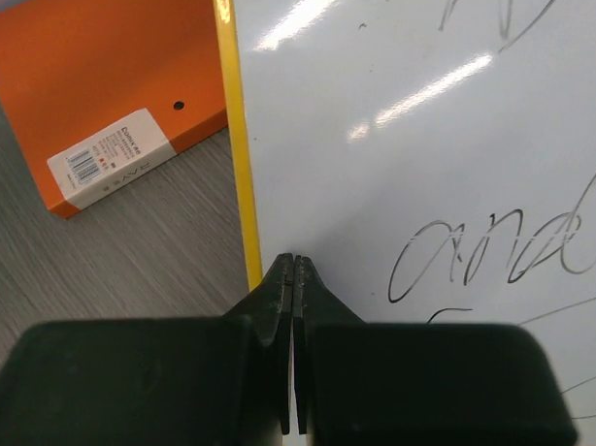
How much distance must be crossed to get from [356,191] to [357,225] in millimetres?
14

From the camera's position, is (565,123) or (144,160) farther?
(144,160)

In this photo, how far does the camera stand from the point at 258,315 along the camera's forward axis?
0.087 m

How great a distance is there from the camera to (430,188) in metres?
0.144

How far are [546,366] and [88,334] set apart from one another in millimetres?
42

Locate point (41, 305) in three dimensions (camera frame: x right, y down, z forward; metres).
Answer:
(-0.170, 0.055, 0.251)

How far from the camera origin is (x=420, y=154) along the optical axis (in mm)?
139

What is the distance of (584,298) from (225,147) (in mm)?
238

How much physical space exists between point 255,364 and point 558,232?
0.153m

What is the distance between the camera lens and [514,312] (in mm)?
164

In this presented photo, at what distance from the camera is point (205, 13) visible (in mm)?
322

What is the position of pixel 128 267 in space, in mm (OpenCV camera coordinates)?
(-115, 30, 258)

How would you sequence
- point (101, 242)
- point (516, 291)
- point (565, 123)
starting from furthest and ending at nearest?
point (101, 242) > point (516, 291) > point (565, 123)

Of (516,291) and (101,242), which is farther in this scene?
(101,242)

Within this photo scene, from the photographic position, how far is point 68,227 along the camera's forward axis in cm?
27.1

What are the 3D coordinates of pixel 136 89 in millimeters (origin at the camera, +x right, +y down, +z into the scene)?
(-125, -103, 292)

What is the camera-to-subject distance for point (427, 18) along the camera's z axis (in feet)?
0.405

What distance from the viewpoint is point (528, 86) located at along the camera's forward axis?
0.430ft

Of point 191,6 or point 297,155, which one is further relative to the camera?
point 191,6

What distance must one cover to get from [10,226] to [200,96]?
166mm

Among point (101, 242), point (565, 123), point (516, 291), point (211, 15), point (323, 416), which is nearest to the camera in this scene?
point (323, 416)

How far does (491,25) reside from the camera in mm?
124

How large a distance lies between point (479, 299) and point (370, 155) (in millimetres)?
79
